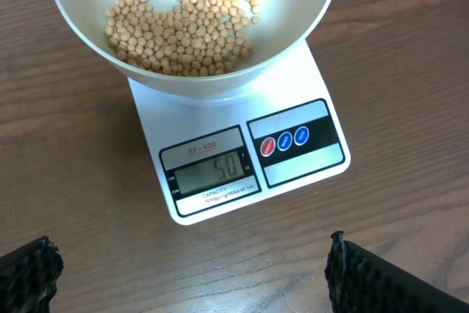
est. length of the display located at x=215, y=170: 51 mm
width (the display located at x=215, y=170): 20 mm
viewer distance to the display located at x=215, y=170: 220 mm
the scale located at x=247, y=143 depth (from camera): 222 mm
